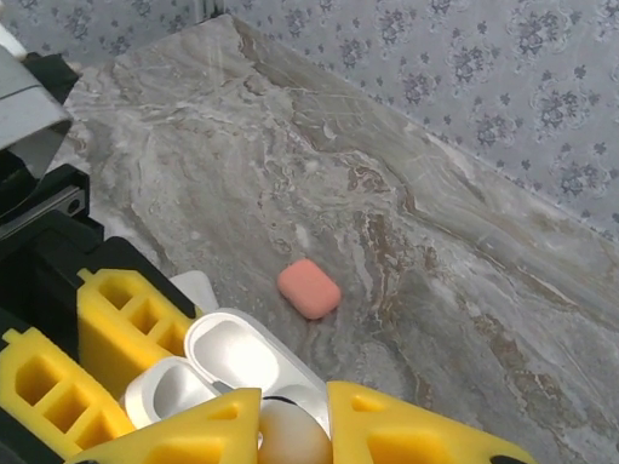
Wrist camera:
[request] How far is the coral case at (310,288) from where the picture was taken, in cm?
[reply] 44.8 cm
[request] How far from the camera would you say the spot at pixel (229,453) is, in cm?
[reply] 6.6 cm
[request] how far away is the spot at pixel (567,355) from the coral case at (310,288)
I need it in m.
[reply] 0.246 m
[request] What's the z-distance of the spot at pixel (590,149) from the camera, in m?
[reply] 0.527 m
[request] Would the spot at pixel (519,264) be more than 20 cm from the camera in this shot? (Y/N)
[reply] Y
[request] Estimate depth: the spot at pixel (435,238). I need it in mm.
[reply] 524 mm
